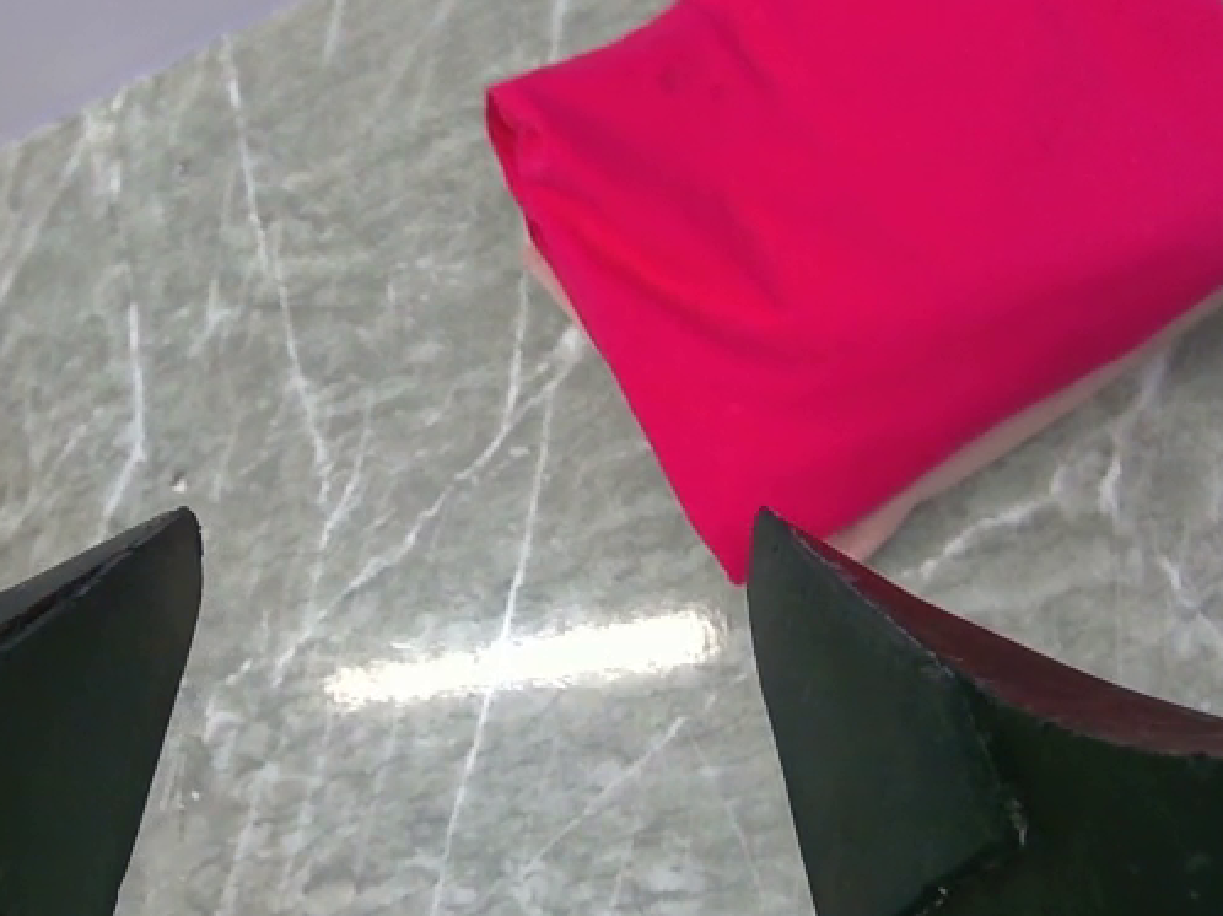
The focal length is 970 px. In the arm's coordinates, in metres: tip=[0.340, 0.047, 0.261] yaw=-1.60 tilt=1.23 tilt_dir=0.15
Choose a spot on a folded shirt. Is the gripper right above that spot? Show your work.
Folded shirt: at (902, 227)
Where the gripper would land: (799, 651)
Gap right in the image: about 0.059 m
Gap up in the image: about 0.133 m
Image right, in the arm's axes = (cos(yaw), sin(yaw)) = (cos(-1.60), sin(-1.60)) = (-0.029, -1.000)
Image up, in the arm's axes = (-sin(yaw), cos(yaw)) = (1.000, -0.029)
Move = gap right * image right + gap up * image up = 0.059 * (-0.029, -1.000) + 0.133 * (1.000, -0.029) = (0.131, -0.063) m
Goal = tip + move = (0.340, 0.047) + (0.131, -0.063) = (0.471, -0.016) m
Length of the move = sqrt(0.131^2 + (-0.063)^2) = 0.145 m
Lined up (within 0.02 m)? 0.145 >= 0.02, so no
